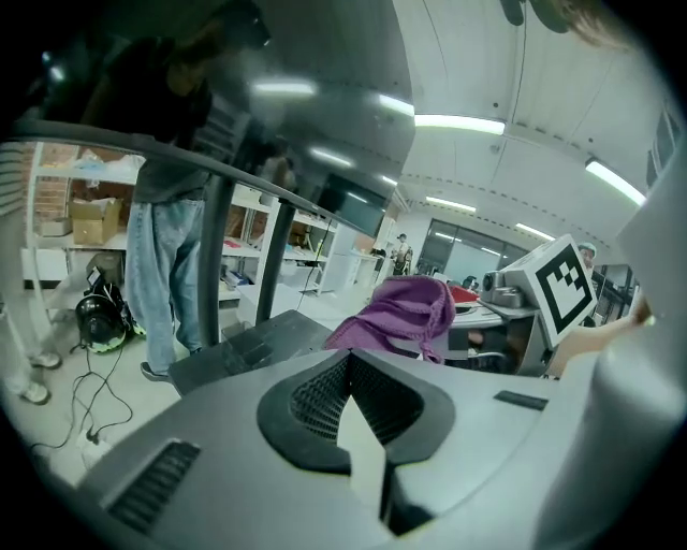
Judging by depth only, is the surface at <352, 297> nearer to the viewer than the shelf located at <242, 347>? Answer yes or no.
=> no
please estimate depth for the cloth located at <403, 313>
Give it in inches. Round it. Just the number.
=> 5
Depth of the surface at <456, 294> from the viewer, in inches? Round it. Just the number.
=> 93
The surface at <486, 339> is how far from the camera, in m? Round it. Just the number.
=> 0.10
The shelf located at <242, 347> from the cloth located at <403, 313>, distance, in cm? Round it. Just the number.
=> 30
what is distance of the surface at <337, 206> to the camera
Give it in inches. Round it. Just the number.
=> 17
